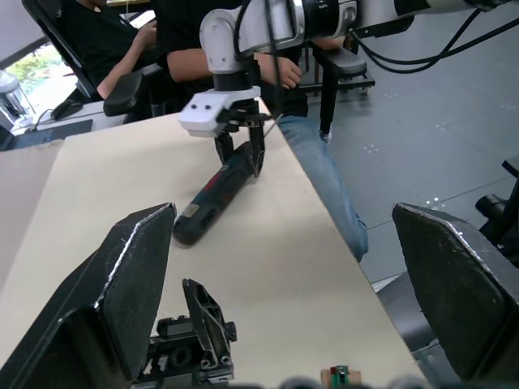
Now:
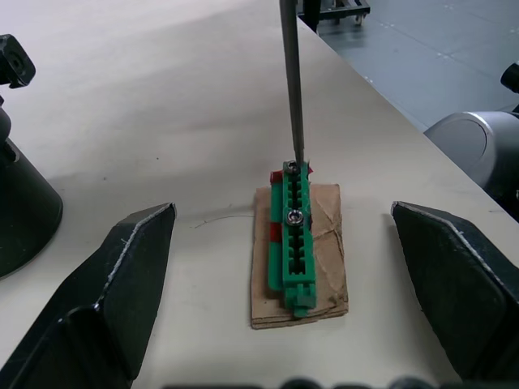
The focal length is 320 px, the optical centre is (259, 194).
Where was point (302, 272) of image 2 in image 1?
out of view
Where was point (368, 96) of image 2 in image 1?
[375, 306]
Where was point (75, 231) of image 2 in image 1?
out of view
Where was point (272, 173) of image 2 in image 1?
[332, 371]
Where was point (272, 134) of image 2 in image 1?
[326, 333]
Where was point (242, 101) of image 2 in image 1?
[307, 303]
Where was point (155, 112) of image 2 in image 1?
[259, 306]
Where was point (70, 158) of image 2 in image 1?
hidden
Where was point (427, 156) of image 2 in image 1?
[403, 357]
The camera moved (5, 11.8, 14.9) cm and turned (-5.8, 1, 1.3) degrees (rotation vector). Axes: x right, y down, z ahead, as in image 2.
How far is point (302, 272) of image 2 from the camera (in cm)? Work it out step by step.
Same point in image 1: out of view, so can't triangulate
Estimated depth ≈ 8.4 cm
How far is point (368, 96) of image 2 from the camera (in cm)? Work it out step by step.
Same point in image 1: (375, 306)
Lens distortion: small
Corrected for the turn = (375, 306) rotated by (5.8, -1, -1.3) degrees = (368, 268)
Disparity in y = 268 - 96 = 172 px
Pixels from centre = 268 - 194 = 74 px
Depth = (focal length * move down - pixels from centre * move ahead) / disparity = (320 * 11.8 - 74 * 14.9) / 172 = (3776 - 1102.6) / 172 = 2673.4 / 172 = 15.5 cm
